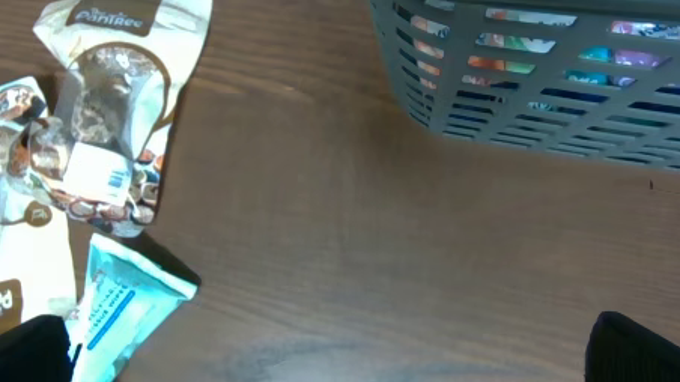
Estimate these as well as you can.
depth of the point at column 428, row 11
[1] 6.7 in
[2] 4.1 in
1
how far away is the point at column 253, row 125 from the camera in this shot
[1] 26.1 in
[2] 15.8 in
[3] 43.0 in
2
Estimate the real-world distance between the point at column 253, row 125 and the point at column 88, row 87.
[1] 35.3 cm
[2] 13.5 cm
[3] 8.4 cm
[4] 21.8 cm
2
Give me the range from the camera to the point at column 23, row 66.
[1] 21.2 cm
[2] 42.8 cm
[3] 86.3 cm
2
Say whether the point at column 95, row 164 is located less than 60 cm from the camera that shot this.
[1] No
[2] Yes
2
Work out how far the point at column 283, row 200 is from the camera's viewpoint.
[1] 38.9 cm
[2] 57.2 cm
1
